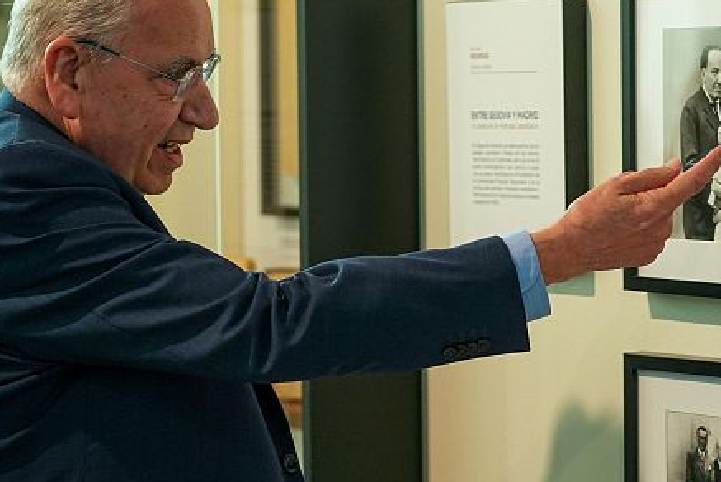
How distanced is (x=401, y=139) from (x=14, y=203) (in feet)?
2.76

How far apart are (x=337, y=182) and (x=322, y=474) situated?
43cm

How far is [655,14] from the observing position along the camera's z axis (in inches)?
102

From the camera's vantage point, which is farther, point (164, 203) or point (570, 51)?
point (164, 203)

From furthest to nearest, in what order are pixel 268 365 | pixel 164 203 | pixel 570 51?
pixel 164 203
pixel 570 51
pixel 268 365

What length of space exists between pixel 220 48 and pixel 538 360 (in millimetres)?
828

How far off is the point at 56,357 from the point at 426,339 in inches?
17.1

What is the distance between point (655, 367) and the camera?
261 centimetres

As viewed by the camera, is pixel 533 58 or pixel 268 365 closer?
pixel 268 365

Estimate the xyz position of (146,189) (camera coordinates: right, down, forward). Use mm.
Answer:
(-266, -64, 2490)

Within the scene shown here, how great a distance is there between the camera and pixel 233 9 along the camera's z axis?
3317 mm

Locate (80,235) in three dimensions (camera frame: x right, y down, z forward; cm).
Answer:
(-32, -1, 227)

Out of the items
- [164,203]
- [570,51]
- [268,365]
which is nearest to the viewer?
[268,365]

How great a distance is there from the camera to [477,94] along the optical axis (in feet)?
9.42

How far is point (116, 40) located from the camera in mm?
2366

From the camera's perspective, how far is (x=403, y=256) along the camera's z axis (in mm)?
2271

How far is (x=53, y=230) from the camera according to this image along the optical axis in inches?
89.7

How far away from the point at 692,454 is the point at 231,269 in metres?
0.69

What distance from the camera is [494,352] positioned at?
7.49ft

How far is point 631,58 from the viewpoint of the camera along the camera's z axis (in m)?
2.61

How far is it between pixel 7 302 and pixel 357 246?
769mm

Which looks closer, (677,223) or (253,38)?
(677,223)

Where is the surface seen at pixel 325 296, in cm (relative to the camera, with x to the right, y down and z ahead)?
(-4, 6, 224)
